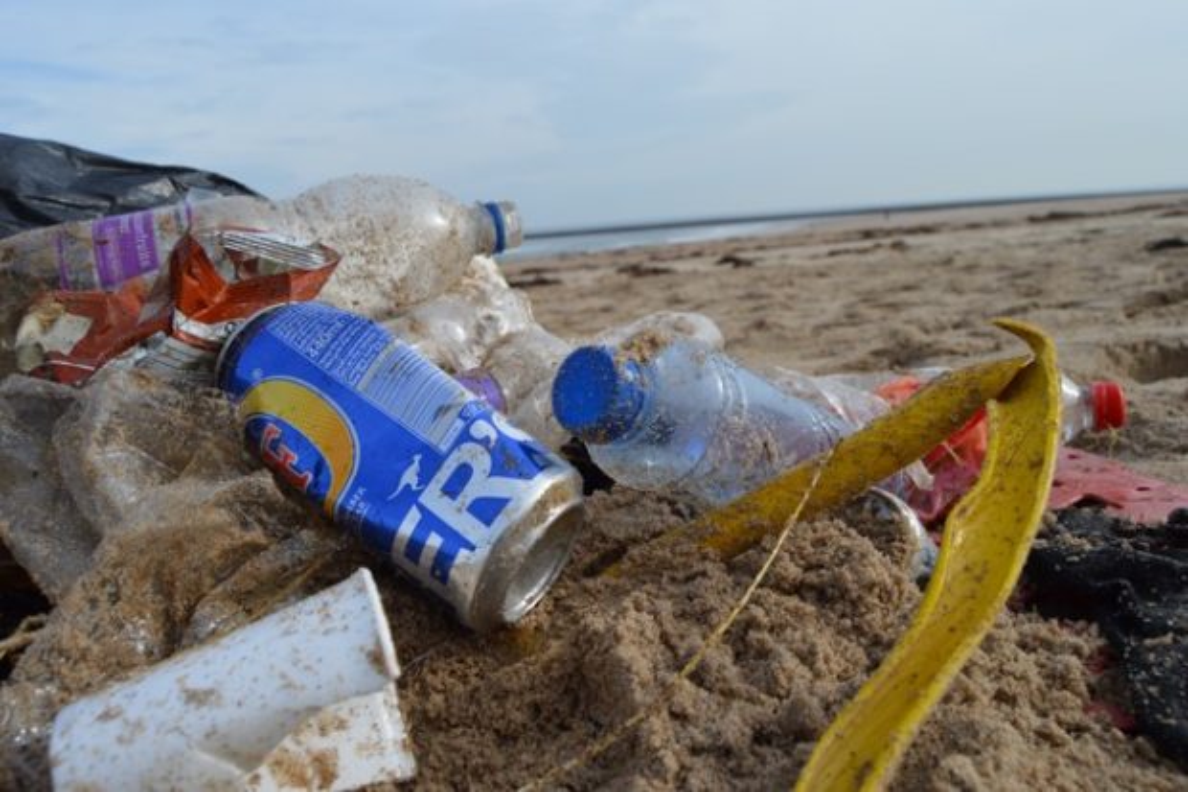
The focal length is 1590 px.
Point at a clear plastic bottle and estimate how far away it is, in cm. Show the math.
Position in the image: (686, 420)
Edge pixels: (552, 394), (832, 443)
Size in pixels = √((832 − 552)² + (443 − 394)²) = 284 px
Actual size ≈ 11.5 cm
Distance from the camera = focal length × actual size ÷ size in pixels = 1590 × 11.5 ÷ 284 = 64.4 cm
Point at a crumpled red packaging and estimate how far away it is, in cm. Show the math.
Position in the image: (173, 309)
Edge pixels: (20, 359), (334, 252)
Size in pixels = √((334 − 20)² + (359 − 252)²) = 332 px
Actual size ≈ 13.2 cm
Distance from the camera = focal length × actual size ÷ size in pixels = 1590 × 13.2 ÷ 332 = 63.2 cm
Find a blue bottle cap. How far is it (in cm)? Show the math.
Position in the image: (596, 394)
Edge pixels: (581, 348), (612, 440)
Size in pixels = √((612 − 581)² + (440 − 348)²) = 97 px
Actual size ≈ 3.5 cm
Distance from the camera = focal length × actual size ÷ size in pixels = 1590 × 3.5 ÷ 97 = 57.4 cm
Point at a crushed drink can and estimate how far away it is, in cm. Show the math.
Position in the image: (405, 457)
Edge pixels: (240, 330), (554, 576)
Size in pixels = √((554 − 240)² + (576 − 330)²) = 399 px
Actual size ≈ 13.8 cm
Distance from the camera = focal length × actual size ÷ size in pixels = 1590 × 13.8 ÷ 399 = 55.0 cm
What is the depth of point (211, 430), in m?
0.608
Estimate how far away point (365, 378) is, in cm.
56.5
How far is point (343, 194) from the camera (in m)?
0.836
